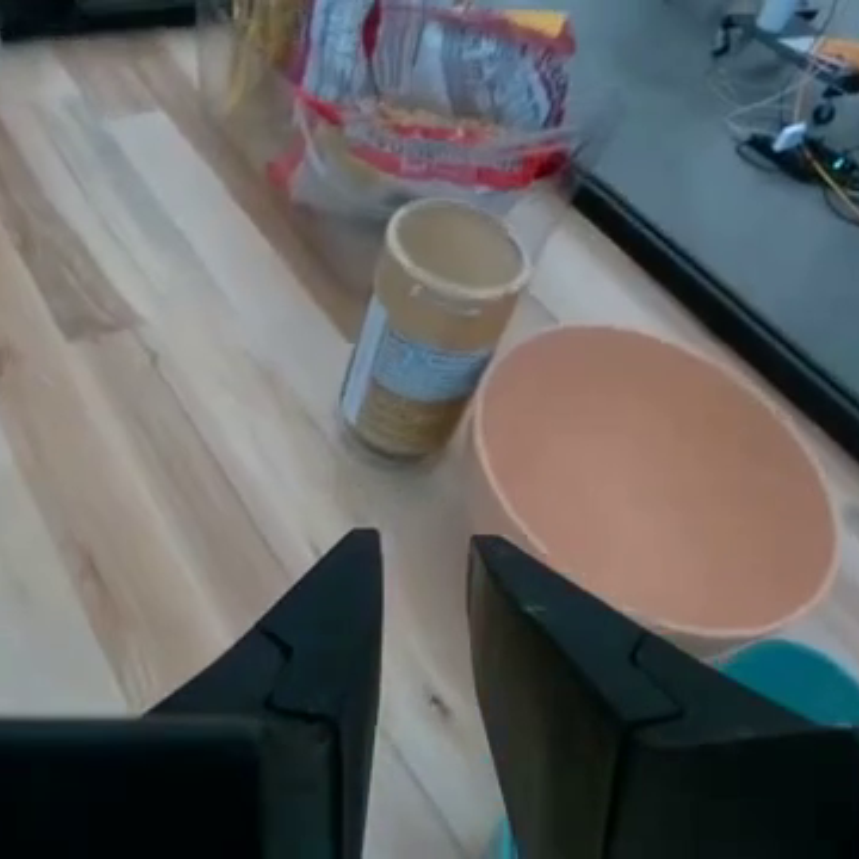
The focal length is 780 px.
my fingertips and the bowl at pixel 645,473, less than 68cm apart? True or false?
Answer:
true
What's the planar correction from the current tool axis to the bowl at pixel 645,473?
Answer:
right by 12.6cm and down by 9.1cm
